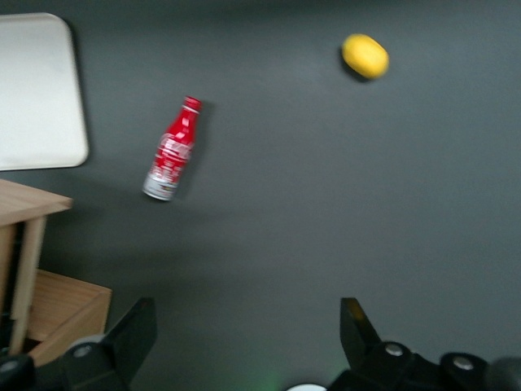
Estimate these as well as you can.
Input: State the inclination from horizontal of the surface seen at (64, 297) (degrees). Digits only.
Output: 88
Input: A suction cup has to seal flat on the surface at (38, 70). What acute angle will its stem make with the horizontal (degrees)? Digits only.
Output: 89
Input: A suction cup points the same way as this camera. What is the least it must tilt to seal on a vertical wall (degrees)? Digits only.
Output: 80
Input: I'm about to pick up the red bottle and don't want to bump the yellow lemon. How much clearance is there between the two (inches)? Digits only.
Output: 10.0
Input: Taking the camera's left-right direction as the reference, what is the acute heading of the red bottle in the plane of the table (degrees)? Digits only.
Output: 66
